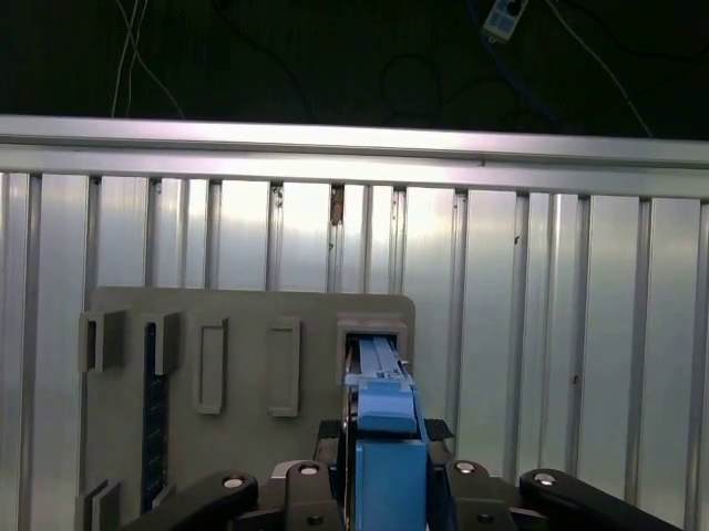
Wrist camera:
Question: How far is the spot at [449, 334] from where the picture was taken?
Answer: 284 millimeters.

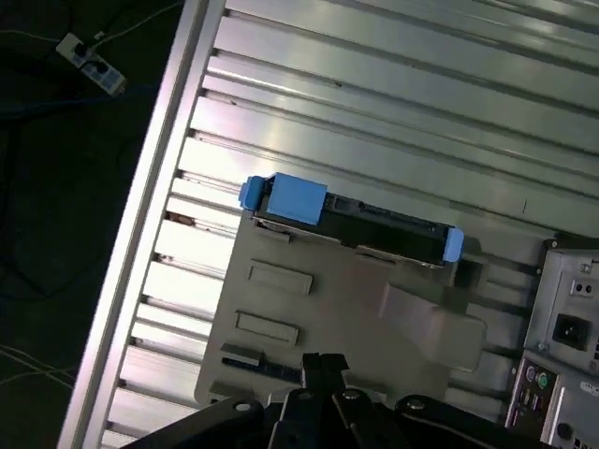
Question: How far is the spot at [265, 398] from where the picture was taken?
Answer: 326 millimeters.

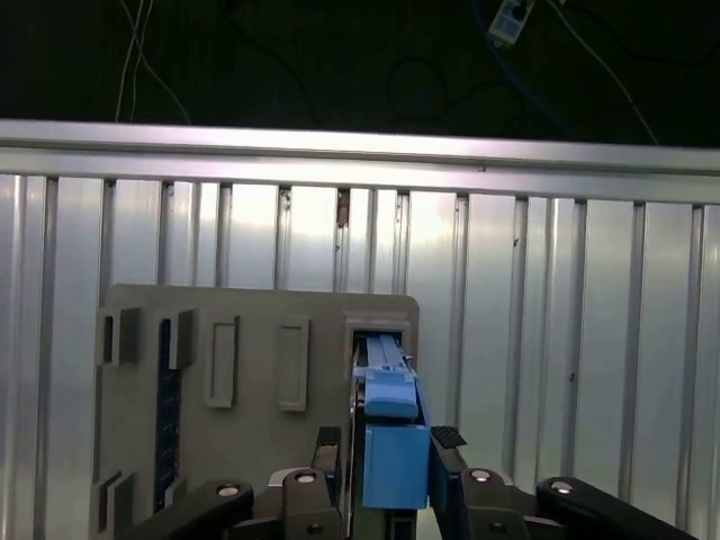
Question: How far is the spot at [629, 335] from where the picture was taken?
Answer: 299 millimeters.

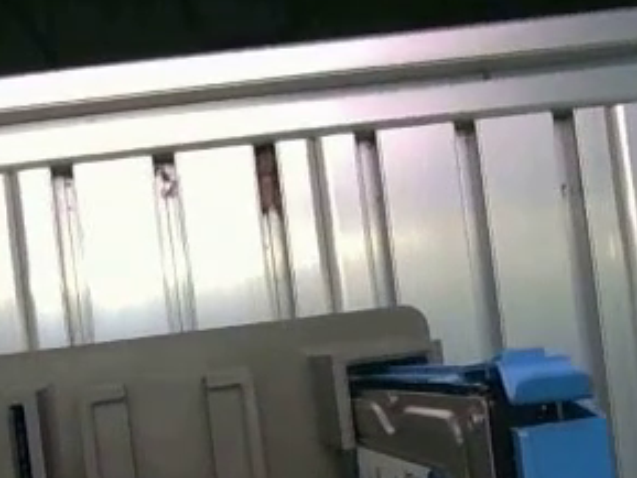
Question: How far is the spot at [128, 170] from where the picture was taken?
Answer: 340 millimeters.

